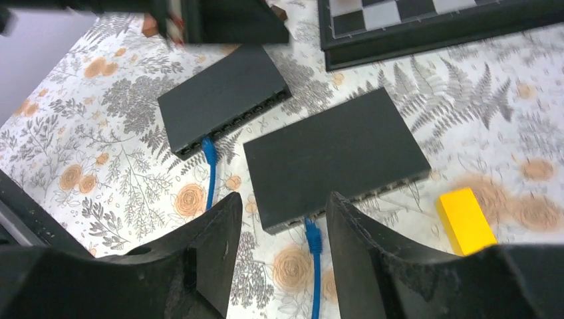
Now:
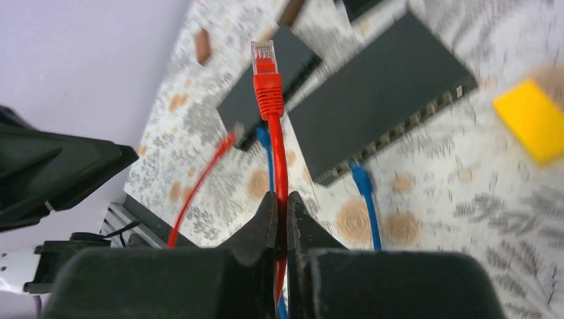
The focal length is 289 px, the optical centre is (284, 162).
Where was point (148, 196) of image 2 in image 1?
[25, 170]
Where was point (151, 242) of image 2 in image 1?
[14, 233]
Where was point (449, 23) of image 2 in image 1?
[410, 112]
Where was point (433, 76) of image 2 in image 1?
[397, 156]
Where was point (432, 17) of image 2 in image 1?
[399, 100]
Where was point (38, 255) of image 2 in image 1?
out of view
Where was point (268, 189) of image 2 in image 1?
[201, 208]
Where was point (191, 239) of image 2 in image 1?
[81, 241]
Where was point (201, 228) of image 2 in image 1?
[100, 232]
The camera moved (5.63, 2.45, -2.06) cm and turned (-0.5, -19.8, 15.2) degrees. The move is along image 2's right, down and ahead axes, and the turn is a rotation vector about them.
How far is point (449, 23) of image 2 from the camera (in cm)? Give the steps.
Match in image 1: (410, 112)
Lens distortion: small
Without the rotation = (410, 112) rotated by (0.5, 19.8, -15.2) degrees = (531, 42)
Disparity in x = 531 - 449 = 82 px
Pixels from centre = 531 - 284 = 247 px
Depth = (focal length × move right - pixels from centre × move ahead) / disparity = (289 × 5.63 - 247 × (-2.06)) / 82 = (1627.07 - (-508.82)) / 82 = 2135.89 / 82 = 26.0 cm
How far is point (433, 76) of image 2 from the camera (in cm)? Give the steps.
Match in image 1: (397, 156)
Lens distortion: small
Without the rotation = (397, 156) rotated by (0.5, 19.8, -15.2) degrees = (527, 100)
Disparity in x = 527 - 433 = 94 px
Pixels from centre = 527 - 284 = 243 px
Depth = (focal length × move right - pixels from centre × move ahead) / disparity = (289 × 5.63 - 243 × (-2.06)) / 94 = (1627.07 - (-500.58)) / 94 = 2127.65 / 94 = 22.6 cm
